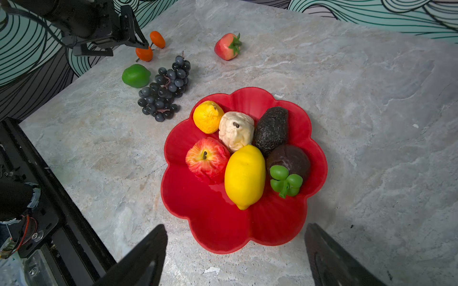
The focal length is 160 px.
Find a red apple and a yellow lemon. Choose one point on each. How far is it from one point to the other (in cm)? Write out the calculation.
Red apple: at (207, 157), depth ≈ 24.3 cm
Yellow lemon: at (245, 168), depth ≈ 22.8 cm
Gap across the image ≈ 5.8 cm
Depth gap = 24.3 - 22.8 = 1.5 cm
Total distance = √(gap across the image² + depth gap²) = √(5.8² + 1.5²) = 6.0 cm
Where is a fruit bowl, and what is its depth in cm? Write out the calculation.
Location: (223, 227)
Opposite edges: (161, 182), (324, 156)
Size in pixels = √((324 - 161)² + (182 - 156)²) = 165 px
Physical size ≈ 24.8 cm
Depth = focal length · physical size / size in pixels = 160 · 24.8 / 165 = 24.0 cm
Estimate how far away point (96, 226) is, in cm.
28.0
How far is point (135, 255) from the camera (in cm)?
7.5
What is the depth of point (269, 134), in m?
0.256
